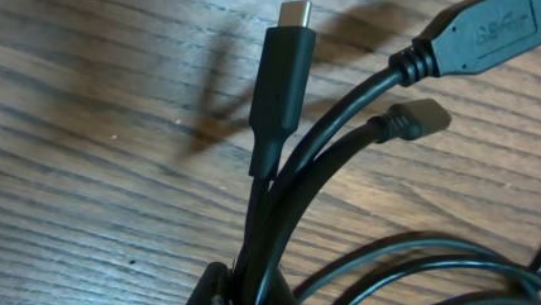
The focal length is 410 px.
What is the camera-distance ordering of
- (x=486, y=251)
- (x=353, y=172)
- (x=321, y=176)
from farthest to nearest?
1. (x=486, y=251)
2. (x=353, y=172)
3. (x=321, y=176)

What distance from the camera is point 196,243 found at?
137mm

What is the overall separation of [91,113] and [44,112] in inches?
0.50

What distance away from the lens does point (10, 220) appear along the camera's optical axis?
0.118 metres

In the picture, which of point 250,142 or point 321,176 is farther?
point 250,142

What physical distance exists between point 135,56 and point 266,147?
4.9 cm

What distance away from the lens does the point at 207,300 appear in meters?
0.074

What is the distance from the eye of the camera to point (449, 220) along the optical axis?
0.547 feet

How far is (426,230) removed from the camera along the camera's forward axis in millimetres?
165

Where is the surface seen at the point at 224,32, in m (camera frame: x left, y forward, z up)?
(0.014, 0.123, 0.037)

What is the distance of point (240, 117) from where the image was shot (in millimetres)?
131

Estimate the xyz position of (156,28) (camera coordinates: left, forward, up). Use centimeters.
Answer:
(3.4, 11.7, 3.6)

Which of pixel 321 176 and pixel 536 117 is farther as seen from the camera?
pixel 536 117

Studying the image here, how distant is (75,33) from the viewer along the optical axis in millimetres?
111

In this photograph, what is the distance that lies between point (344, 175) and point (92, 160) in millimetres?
84

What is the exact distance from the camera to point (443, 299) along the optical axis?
17.6cm

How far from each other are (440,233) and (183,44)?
12.2 cm
